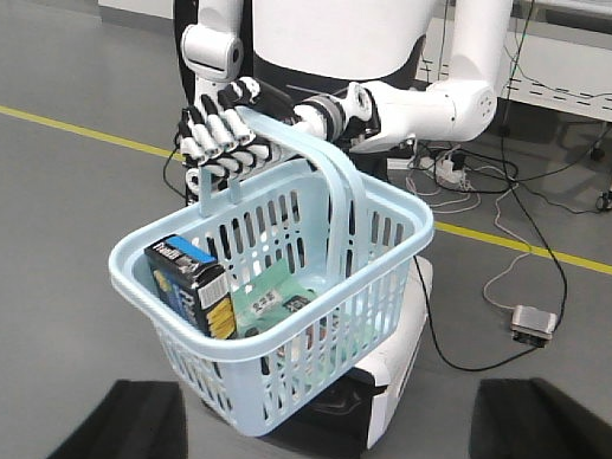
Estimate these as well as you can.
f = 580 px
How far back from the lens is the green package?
82.5 centimeters
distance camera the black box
58.1 centimeters
